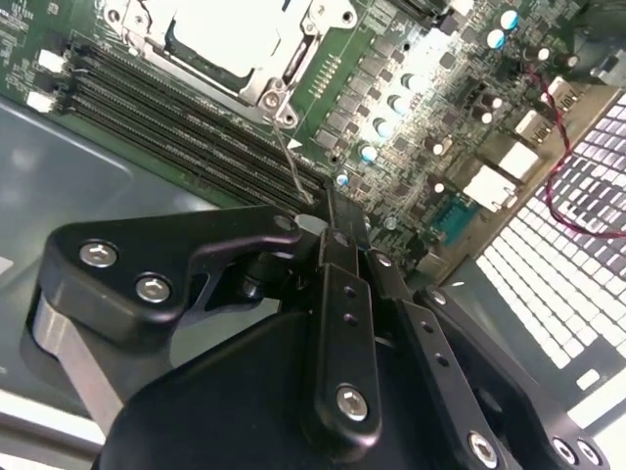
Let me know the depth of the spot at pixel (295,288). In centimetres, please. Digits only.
11.3
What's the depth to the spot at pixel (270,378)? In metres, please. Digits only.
0.069
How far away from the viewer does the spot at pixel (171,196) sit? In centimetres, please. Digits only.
21.2
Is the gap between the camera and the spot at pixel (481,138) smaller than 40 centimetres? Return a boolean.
True
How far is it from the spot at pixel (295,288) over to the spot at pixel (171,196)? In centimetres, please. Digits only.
12.8
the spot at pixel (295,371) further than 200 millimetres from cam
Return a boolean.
False
